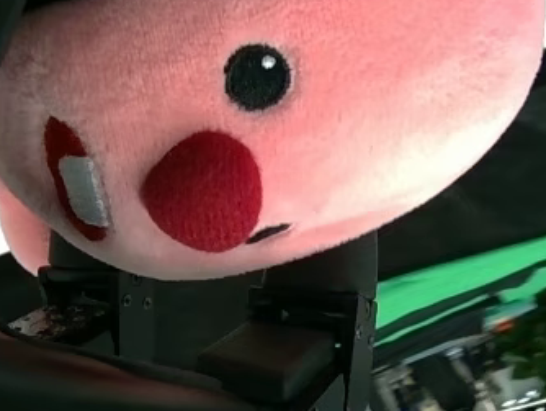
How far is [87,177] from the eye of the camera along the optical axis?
0.081m

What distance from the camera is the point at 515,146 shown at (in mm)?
883

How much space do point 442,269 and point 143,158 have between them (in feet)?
2.528

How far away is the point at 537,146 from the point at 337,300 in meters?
0.845

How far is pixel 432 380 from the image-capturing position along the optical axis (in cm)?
410.4

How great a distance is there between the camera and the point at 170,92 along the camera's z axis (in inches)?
3.10

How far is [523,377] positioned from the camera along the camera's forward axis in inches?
173.44

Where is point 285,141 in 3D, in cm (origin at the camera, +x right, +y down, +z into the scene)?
(0.2, -0.8, 8.3)

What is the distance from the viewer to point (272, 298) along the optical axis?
129 mm

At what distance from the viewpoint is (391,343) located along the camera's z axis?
1080mm

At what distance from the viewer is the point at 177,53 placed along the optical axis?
7.8cm

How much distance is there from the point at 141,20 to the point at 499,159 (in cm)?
85.6

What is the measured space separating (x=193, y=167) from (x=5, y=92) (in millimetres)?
26

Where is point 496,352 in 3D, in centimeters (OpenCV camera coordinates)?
(156.2, 103.1, 443.4)

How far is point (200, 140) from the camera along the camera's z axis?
3.17 inches

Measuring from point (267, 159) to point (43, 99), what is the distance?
0.028 metres

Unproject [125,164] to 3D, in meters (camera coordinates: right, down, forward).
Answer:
(-0.018, -0.005, 0.081)
